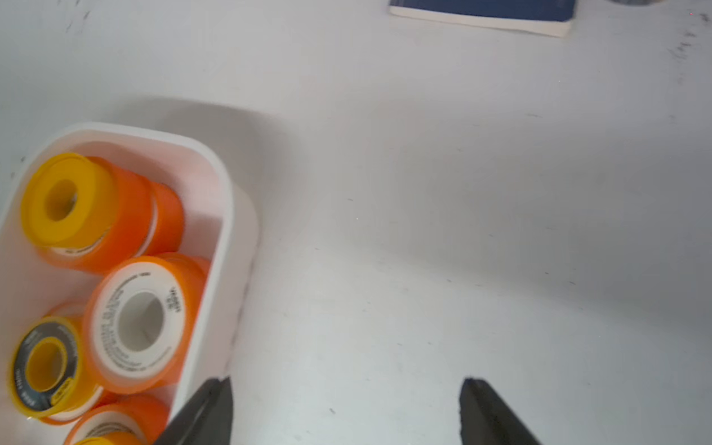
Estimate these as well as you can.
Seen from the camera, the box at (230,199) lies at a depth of 21.2 cm.
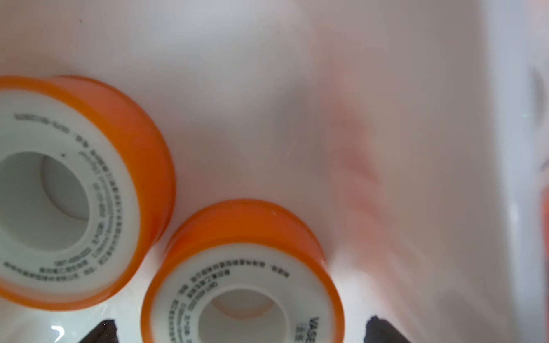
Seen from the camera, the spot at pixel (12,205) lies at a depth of 8.4 cm.
